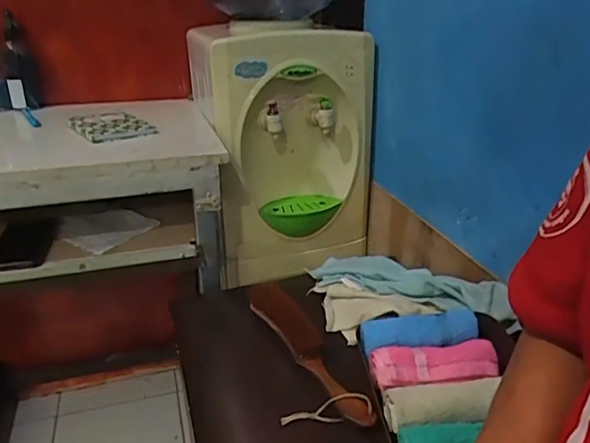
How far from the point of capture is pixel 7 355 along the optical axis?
4.393 ft

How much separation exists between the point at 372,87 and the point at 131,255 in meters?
0.55

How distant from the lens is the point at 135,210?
93.9cm

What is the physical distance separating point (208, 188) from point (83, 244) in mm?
233

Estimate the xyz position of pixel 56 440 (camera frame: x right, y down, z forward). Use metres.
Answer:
(-0.602, 0.553, 1.295)

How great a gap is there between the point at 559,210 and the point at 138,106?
1.04 meters

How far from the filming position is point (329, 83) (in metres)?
0.97

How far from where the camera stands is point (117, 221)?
3.115 ft

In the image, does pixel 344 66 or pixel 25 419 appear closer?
pixel 344 66

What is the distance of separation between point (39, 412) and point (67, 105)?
800 millimetres

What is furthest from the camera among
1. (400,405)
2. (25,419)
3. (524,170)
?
(25,419)

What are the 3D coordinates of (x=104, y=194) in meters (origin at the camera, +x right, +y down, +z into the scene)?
(-0.284, -0.040, 0.767)

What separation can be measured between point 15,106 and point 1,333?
60.3 cm

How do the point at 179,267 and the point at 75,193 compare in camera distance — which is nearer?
the point at 75,193

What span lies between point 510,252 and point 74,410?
119.1 cm

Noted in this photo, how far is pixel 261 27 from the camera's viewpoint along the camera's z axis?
93.5cm

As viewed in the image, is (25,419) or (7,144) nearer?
(7,144)

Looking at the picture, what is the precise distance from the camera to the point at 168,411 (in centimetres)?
131.6

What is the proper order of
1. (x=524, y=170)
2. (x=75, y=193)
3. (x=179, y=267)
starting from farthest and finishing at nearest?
(x=179, y=267)
(x=75, y=193)
(x=524, y=170)

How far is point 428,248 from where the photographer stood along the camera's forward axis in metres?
0.90

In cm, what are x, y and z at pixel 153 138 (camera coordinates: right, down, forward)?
(-24.1, -14.2, 87.6)

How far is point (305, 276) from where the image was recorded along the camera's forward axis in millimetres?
825

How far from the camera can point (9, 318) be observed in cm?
126.4
